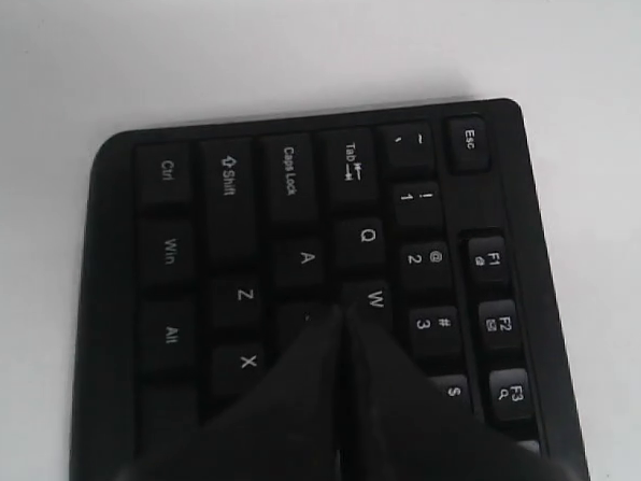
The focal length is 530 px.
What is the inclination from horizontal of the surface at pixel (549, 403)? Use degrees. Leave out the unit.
4
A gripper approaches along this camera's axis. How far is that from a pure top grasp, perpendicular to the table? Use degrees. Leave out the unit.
11
